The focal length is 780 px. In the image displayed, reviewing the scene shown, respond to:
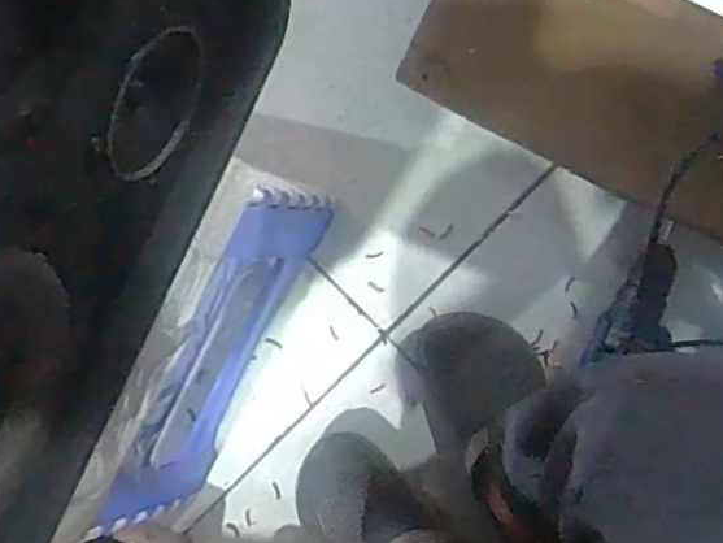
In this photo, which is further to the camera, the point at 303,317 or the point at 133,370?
the point at 303,317

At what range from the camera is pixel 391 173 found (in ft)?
2.474

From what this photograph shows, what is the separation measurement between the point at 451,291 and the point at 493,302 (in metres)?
0.044

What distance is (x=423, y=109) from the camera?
2.427 feet

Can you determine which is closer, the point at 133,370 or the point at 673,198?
the point at 133,370

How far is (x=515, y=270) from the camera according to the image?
29.77 inches

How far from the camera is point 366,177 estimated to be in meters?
0.754

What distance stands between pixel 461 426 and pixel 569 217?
0.231 meters

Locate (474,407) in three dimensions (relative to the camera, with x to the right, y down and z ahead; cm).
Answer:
(11.0, 13.3, 75.0)

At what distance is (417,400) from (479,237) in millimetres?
172

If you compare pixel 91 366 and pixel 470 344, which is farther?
pixel 470 344

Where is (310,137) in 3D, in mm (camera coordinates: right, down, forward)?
(-47, -128, 747)

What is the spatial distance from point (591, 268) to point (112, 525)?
0.472 meters

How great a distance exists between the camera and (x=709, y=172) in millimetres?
682

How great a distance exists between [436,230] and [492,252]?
2.34 inches

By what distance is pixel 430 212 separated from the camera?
75.7 centimetres

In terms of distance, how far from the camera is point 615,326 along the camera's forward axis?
722mm

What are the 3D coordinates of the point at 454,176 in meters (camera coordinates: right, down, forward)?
(0.091, -0.093, 0.749)

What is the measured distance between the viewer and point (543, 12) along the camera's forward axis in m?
0.690

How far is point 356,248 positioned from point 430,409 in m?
0.174

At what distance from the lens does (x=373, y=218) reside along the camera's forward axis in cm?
75.9
